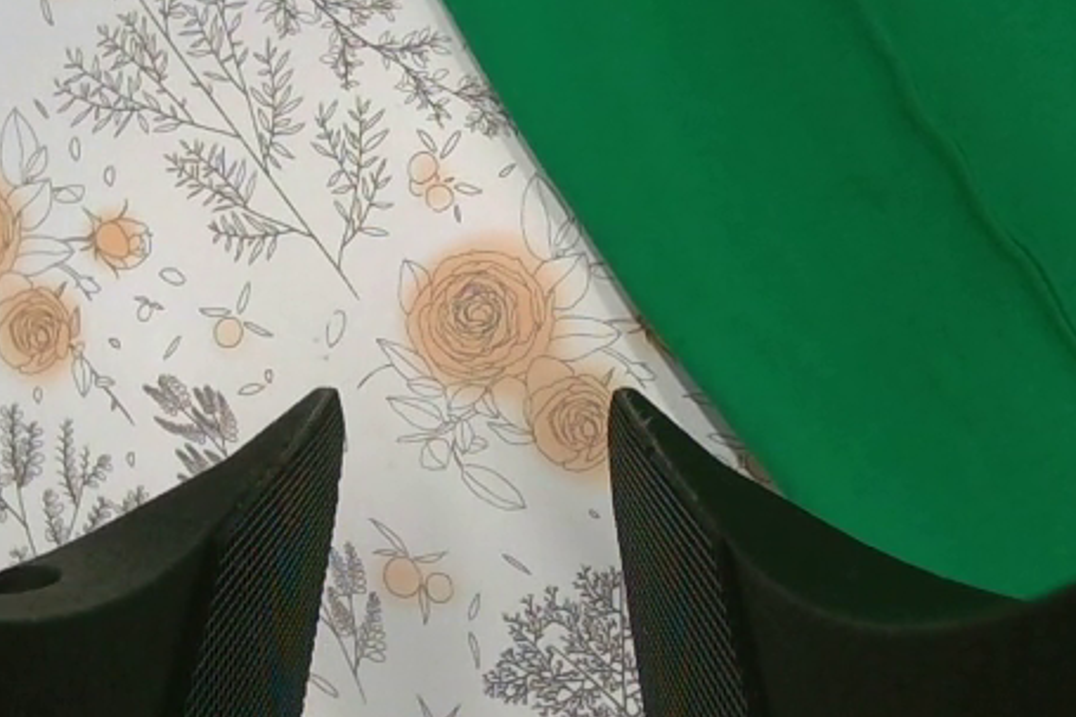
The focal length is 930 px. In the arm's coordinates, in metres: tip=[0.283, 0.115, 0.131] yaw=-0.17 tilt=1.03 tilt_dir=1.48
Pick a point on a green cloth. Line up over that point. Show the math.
Green cloth: at (876, 126)
Spot straight below the gripper: (530, 421)
Error right in the picture ≈ 0.096 m
Error up in the picture ≈ 0.080 m
Picture right, in the arm's axes = (cos(yaw), sin(yaw)) = (cos(-0.17), sin(-0.17)) = (0.986, -0.169)
Picture up, in the arm's axes = (-sin(yaw), cos(yaw)) = (0.169, 0.986)
Move = error right * picture right + error up * picture up = 0.096 * (0.986, -0.169) + 0.080 * (0.169, 0.986) = (0.108, 0.063) m
Target = tip + move = (0.283, 0.115) + (0.108, 0.063) = (0.391, 0.178) m
Distance to move = sqrt(0.108^2 + 0.063^2) = 0.125 m
Lined up to begin with (within 0.02 m)? 0.125 >= 0.02, so no
